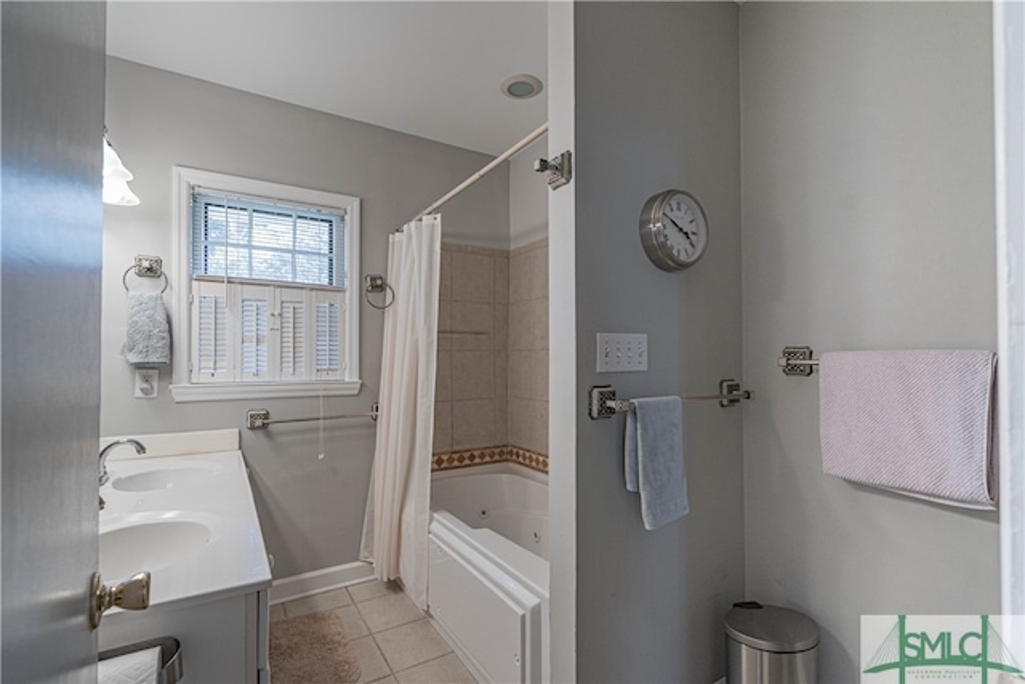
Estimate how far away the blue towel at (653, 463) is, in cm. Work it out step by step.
Edges: (650, 397), (659, 528)
True span ≈ 38.1 cm
Span in pixels = sqrt((659 - 650)^2 + (528 - 397)^2) = 131 px
Focal length ≈ 480 px
Distance = focal length * true span / span in pixels = 480 * 38.1 / 131 = 139.6 cm
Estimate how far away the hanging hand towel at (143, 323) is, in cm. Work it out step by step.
Edges: (146, 291), (146, 364)
True span ≈ 31.3 cm
Span in pixels = 364 - 291 = 73 px
Distance = focal length * true span / span in pixels = 480 * 31.3 / 73 = 205.8 cm
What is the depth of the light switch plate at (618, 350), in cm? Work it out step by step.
Edges: (596, 351), (648, 351)
True span ≈ 15.2 cm
Span in pixels = 648 - 596 = 52 px
Distance = focal length * true span / span in pixels = 480 * 15.2 / 52 = 140.3 cm
